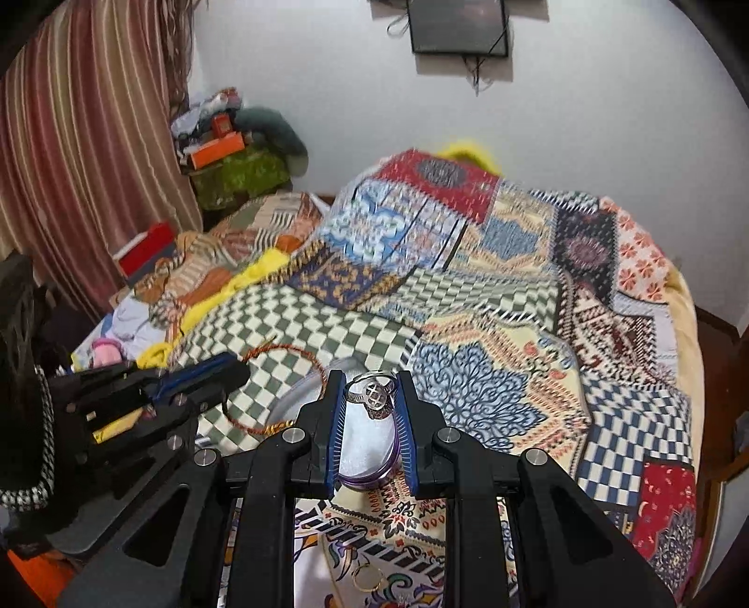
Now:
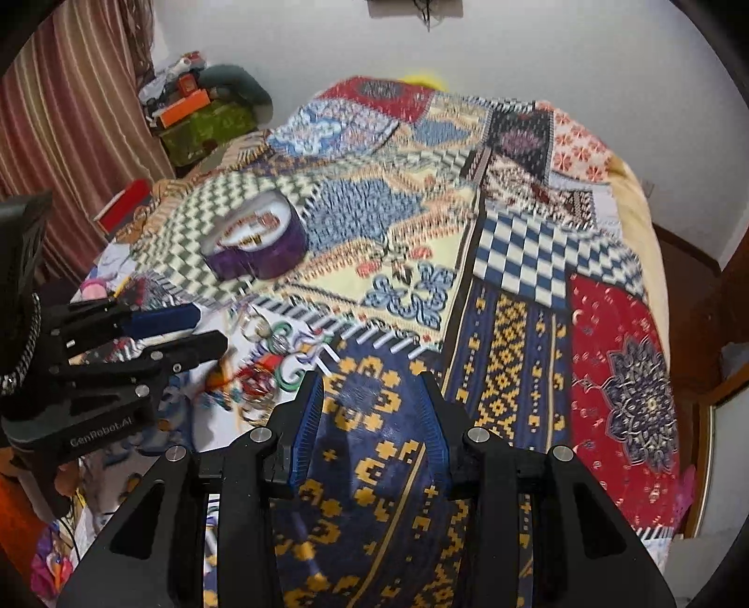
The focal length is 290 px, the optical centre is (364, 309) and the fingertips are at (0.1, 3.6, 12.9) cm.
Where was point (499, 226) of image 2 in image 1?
[604, 430]
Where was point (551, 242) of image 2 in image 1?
[637, 431]
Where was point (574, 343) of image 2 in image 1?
[636, 534]
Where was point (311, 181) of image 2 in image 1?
[396, 337]
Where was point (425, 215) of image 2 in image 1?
[542, 427]
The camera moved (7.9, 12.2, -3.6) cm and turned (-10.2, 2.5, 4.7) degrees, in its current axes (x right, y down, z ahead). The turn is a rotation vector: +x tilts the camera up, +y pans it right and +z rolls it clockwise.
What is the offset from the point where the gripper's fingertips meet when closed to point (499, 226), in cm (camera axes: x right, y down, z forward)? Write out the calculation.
Same point in image 1: (604, 430)
Lens distortion: too large to triangulate
Estimated depth ≈ 21.4 cm
Right of the camera ≈ 11.2 cm
Down from the camera ≈ -6.9 cm
Offset = (right, down, depth) - fingertips = (11.2, -6.9, 21.4) - (0.1, 3.6, 12.9) = (11.1, -10.5, 8.5) cm
Between the fingers? no
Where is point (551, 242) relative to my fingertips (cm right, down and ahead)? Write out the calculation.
Same point in image 1: (637, 431)
Lens distortion: too large to triangulate
Estimated depth ≈ 21.7 cm
Right of the camera ≈ 16.9 cm
Down from the camera ≈ -6.1 cm
Offset = (right, down, depth) - fingertips = (16.9, -6.1, 21.7) - (0.1, 3.6, 12.9) = (16.8, -9.7, 8.8) cm
Between the fingers? no
